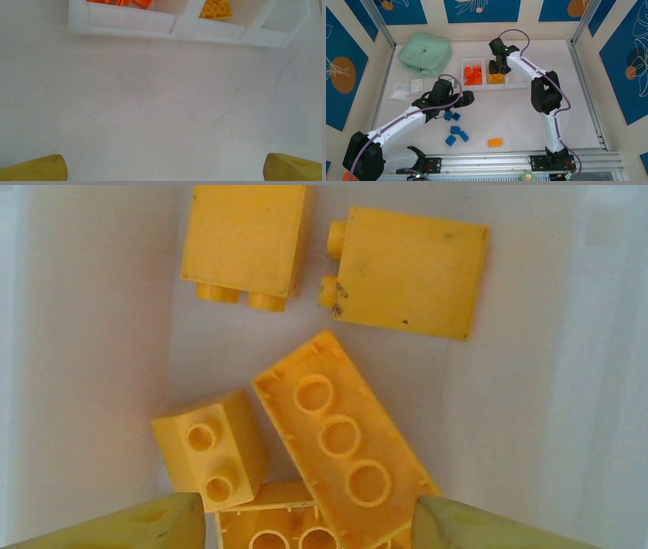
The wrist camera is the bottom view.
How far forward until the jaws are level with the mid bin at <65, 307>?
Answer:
2.8 centimetres
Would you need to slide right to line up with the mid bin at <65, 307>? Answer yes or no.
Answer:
No
